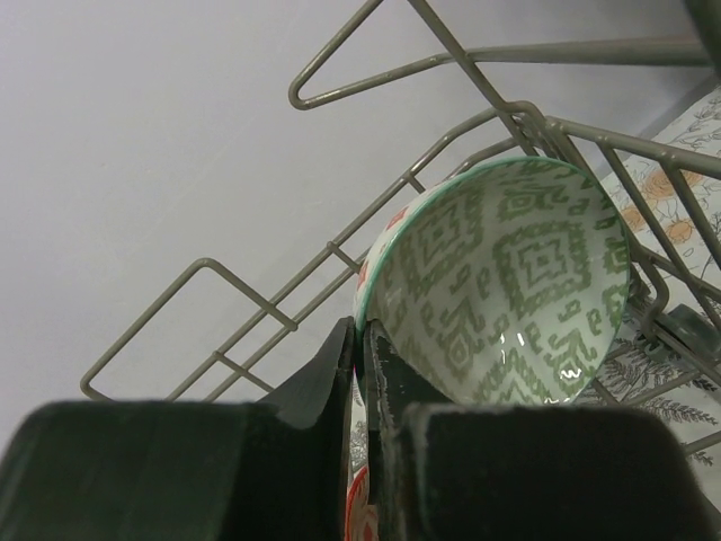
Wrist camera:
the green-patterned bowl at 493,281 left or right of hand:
Right.
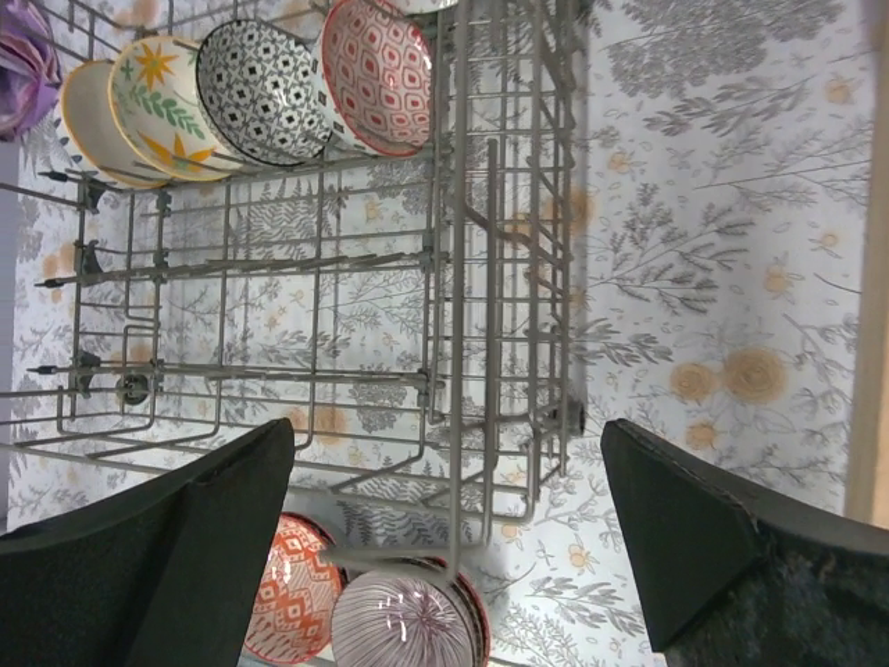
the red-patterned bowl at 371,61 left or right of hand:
Left.
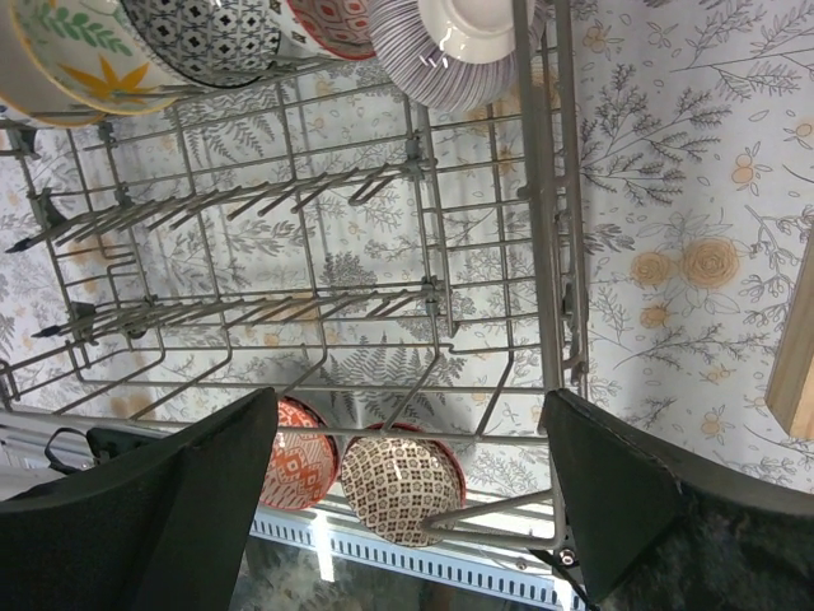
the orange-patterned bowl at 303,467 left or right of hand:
Left.
